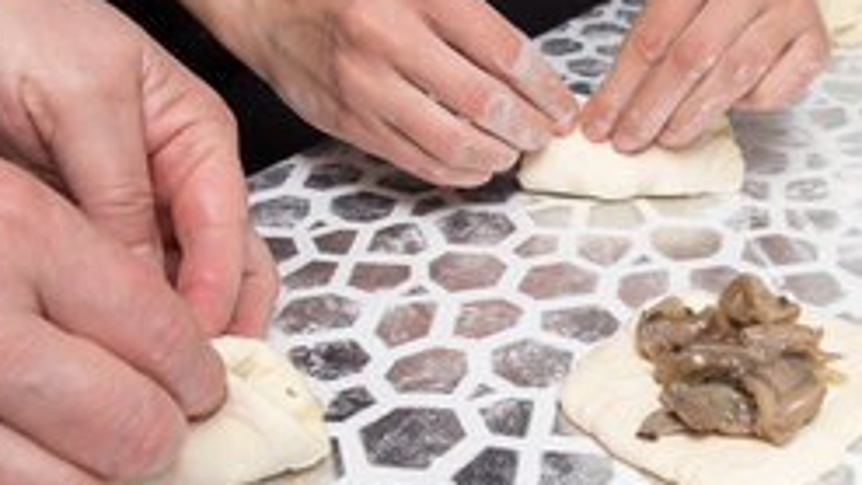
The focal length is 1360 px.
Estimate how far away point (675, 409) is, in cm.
45.6
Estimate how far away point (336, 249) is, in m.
0.556
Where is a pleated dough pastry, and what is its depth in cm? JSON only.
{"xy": [239, 430], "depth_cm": 42.8}
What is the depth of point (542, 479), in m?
0.449
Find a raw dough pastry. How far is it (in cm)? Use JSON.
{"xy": [731, 458], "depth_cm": 44.6}
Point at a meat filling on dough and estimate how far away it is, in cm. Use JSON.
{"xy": [734, 364], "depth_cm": 45.5}
